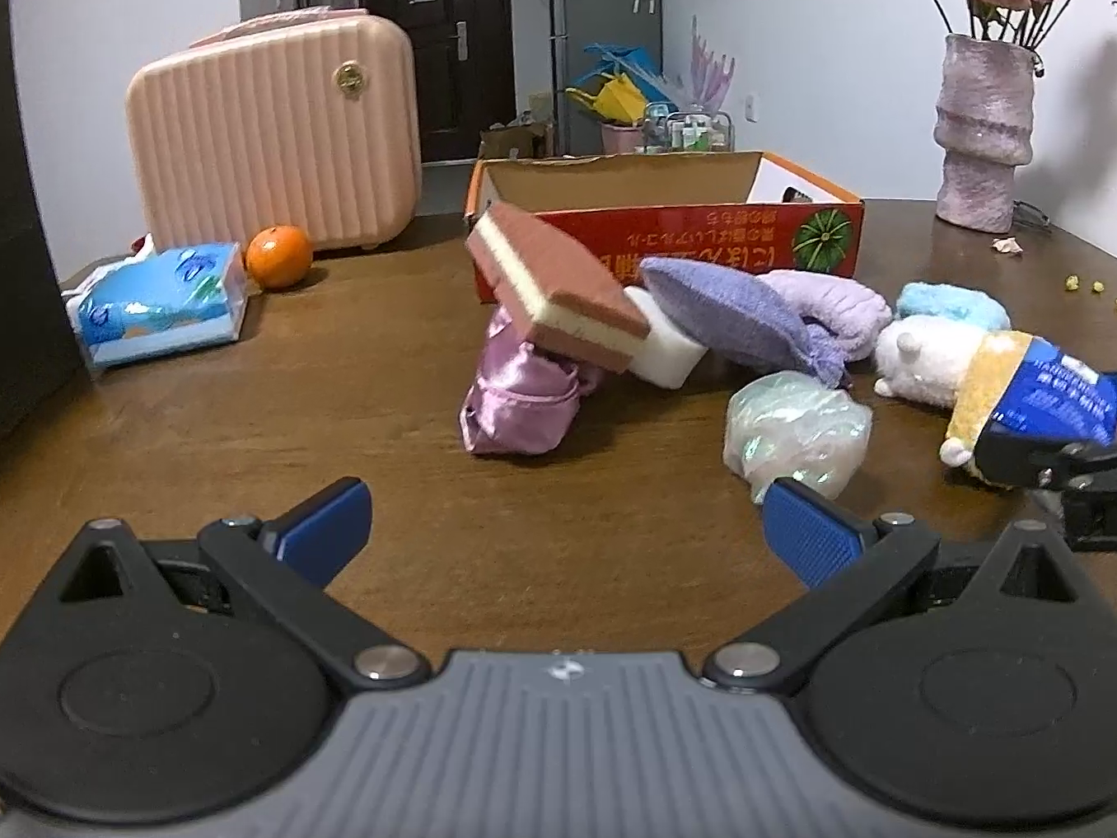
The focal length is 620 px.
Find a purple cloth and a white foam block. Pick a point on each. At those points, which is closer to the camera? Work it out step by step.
Purple cloth: pixel (524, 399), depth ≈ 28.4 cm
White foam block: pixel (670, 354), depth ≈ 33.2 cm
Comparison: 28.4 < 33.2
Closer to the camera: purple cloth
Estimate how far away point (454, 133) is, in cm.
467.5
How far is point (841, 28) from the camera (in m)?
1.247
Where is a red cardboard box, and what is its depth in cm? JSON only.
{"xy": [758, 213], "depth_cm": 46.0}
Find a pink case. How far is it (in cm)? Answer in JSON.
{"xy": [286, 116], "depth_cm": 51.6}
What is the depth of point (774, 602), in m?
0.216
